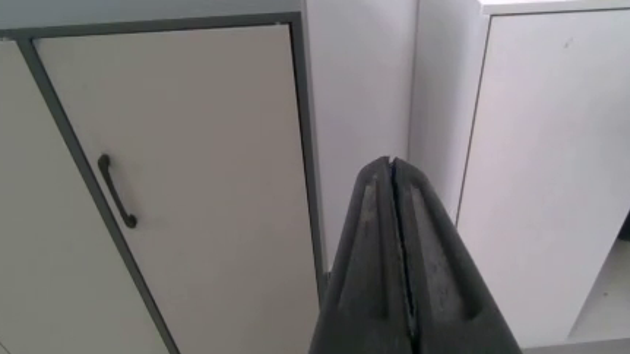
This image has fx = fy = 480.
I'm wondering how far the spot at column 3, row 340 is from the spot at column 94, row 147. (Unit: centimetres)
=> It comes to 43.0 cm.
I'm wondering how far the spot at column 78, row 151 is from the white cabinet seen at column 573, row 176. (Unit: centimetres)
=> It comes to 62.7 cm.
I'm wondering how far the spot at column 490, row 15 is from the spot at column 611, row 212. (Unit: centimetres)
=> It comes to 37.0 cm.
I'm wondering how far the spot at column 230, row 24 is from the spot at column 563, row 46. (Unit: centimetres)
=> It comes to 36.8 cm.
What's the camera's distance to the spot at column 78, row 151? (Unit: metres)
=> Close to 0.572 m.
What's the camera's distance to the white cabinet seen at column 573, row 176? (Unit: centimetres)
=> About 62.6 cm.
